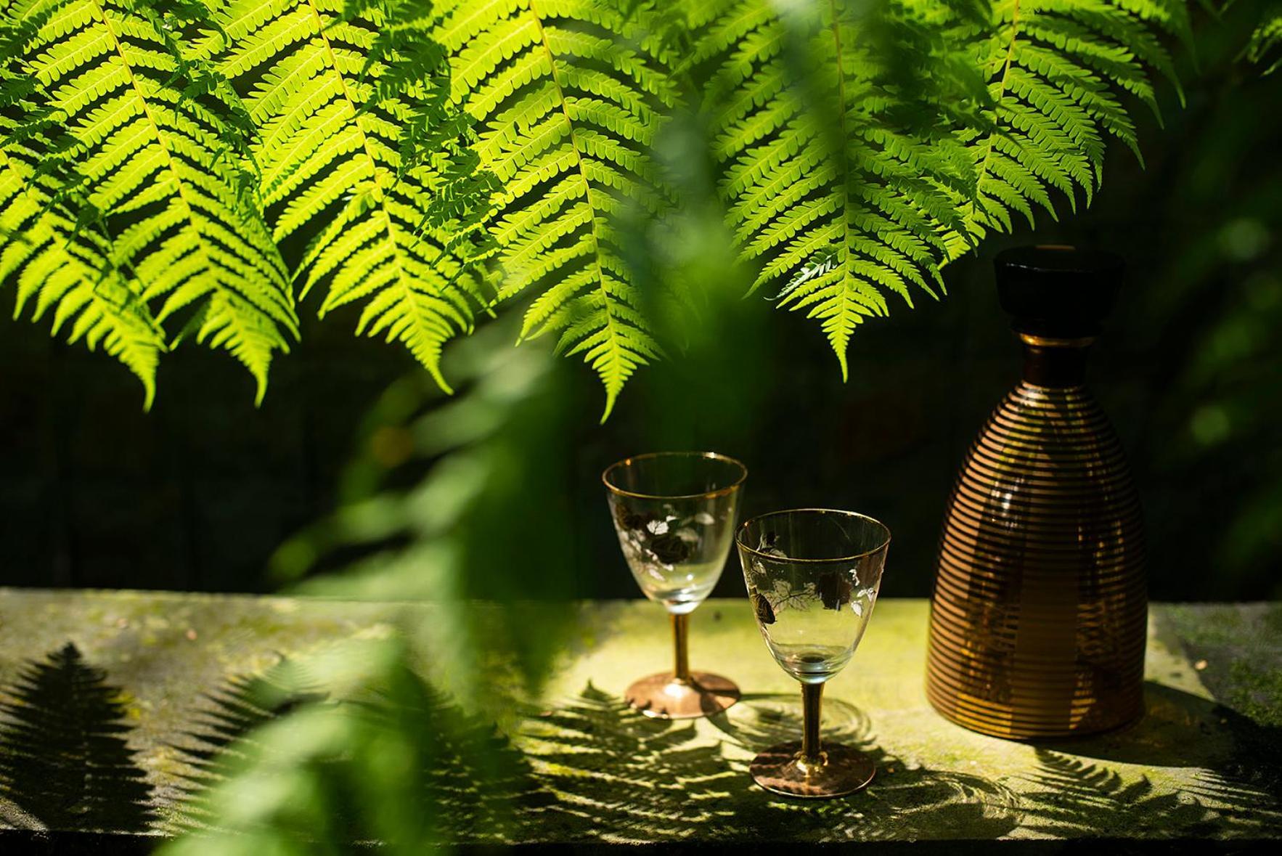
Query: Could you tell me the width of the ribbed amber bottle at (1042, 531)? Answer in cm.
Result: Around 9.4 cm.
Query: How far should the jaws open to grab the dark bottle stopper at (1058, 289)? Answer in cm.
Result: Around 5.7 cm.
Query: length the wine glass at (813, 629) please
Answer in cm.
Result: Around 13.3 cm.
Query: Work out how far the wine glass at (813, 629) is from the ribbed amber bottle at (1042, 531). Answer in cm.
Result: Around 12.5 cm.
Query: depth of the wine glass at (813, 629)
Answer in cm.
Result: Around 91.3 cm.
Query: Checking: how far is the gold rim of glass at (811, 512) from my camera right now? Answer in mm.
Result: Around 952 mm.
